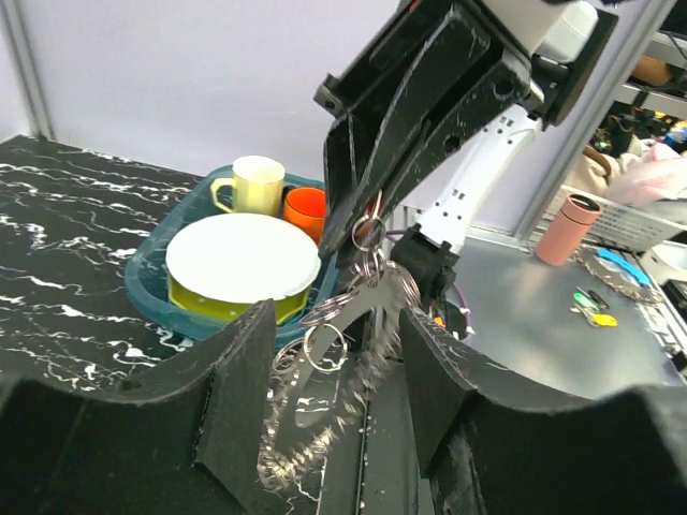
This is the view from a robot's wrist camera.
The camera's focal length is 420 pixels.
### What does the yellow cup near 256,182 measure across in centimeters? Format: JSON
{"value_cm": 10.7}

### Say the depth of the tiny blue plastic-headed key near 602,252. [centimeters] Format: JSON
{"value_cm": 91.5}

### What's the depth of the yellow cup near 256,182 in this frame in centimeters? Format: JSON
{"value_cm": 64.2}

